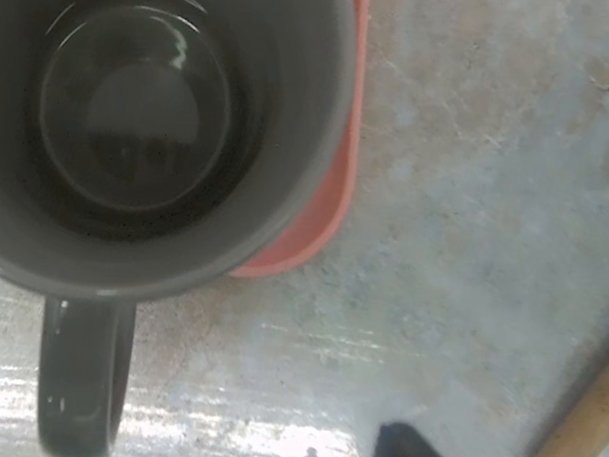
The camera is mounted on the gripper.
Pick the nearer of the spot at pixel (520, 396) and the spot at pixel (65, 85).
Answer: Pretty sure it's the spot at pixel (65, 85).
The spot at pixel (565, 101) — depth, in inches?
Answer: Somewhere near 10in.
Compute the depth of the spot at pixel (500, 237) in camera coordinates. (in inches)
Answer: Around 9in.
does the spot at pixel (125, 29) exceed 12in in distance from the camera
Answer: No.
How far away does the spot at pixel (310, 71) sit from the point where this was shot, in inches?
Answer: Close to 5in.
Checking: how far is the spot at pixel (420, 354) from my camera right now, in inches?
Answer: I'd estimate 9in.
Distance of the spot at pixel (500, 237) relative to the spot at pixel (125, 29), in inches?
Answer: Estimated: 6in.
